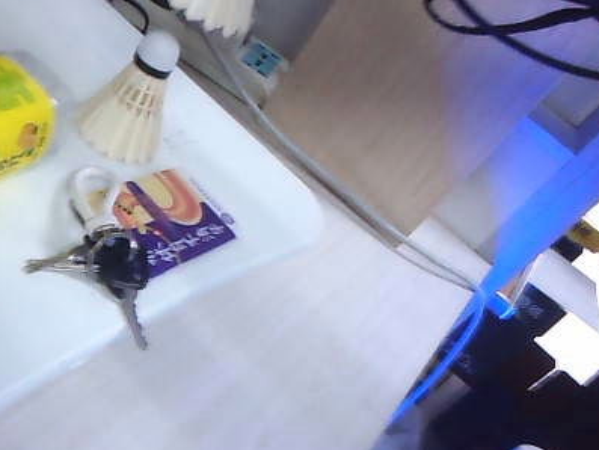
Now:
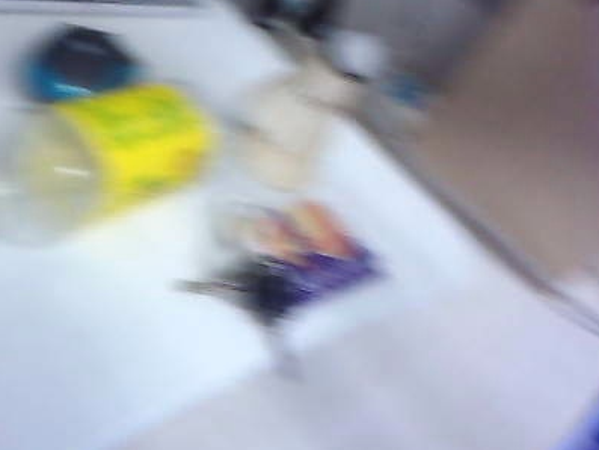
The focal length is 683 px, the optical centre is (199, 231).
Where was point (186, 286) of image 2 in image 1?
[32, 265]
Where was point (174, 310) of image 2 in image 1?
[23, 289]
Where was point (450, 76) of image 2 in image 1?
[303, 43]
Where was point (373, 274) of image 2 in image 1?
[228, 238]
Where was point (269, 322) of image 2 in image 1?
[122, 294]
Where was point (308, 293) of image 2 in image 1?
[163, 262]
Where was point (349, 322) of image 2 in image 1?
[204, 287]
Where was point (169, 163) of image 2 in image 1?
[7, 140]
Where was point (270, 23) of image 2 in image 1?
out of view
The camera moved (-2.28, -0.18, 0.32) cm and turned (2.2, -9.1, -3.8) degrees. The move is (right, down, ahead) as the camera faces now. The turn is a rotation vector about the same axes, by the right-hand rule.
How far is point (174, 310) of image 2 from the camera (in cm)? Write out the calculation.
In image 1: (23, 289)
Lens distortion: small
Corrected for the turn = (23, 289) rotated by (-2.2, 9.1, 3.8) degrees = (130, 306)
Parallax in x = 130 - 174 = -44 px
Pixels from centre = 130 - 199 = -69 px
Depth = (focal length · move right - pixels from centre · move ahead) / parallax = (683 · (-2.28) - (-69) · 0.32) / (-44) = (-1557.24 - (-22.08)) / (-44) = -1535.16 / (-44) = 34.9 cm
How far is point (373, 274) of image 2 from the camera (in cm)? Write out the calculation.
In image 1: (228, 238)
Lens distortion: small
Corrected for the turn = (228, 238) rotated by (-2.2, 9.1, 3.8) degrees = (337, 270)
Parallax in x = 337 - 373 = -36 px
Pixels from centre = 337 - 199 = 138 px
Depth = (focal length · move right - pixels from centre · move ahead) / parallax = (683 · (-2.28) - 138 · 0.32) / (-36) = (-1557.24 - 44.16) / (-36) = -1601.4 / (-36) = 44.5 cm
